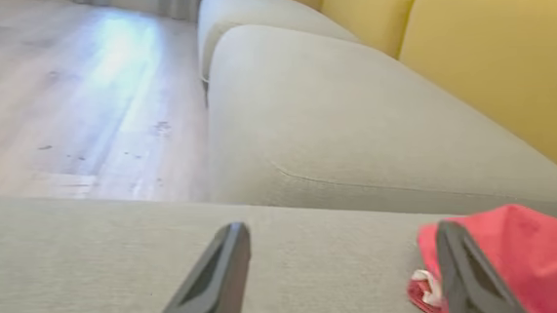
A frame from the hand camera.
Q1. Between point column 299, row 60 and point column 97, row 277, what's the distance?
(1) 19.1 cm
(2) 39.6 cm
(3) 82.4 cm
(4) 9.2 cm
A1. 3

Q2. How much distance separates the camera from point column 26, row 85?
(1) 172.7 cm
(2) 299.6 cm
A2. 1

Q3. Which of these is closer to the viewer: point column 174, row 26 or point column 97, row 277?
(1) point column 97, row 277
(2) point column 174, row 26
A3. 1

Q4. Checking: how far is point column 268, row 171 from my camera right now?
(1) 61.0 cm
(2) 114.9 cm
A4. 1

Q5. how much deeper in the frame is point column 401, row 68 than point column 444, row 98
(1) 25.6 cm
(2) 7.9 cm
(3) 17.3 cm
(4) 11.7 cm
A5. 1

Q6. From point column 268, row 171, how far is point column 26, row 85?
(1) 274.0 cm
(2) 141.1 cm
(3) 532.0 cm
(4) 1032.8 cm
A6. 2

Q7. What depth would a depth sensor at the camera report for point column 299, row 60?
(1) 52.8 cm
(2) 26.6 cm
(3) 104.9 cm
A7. 3

